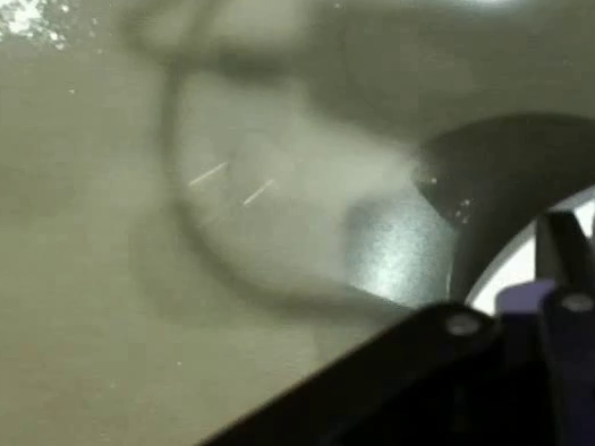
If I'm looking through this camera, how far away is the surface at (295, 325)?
about 0.332 metres
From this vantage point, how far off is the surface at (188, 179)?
about 0.327 metres
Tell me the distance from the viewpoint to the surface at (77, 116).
about 0.331 metres
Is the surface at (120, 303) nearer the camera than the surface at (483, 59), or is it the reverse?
the surface at (483, 59)
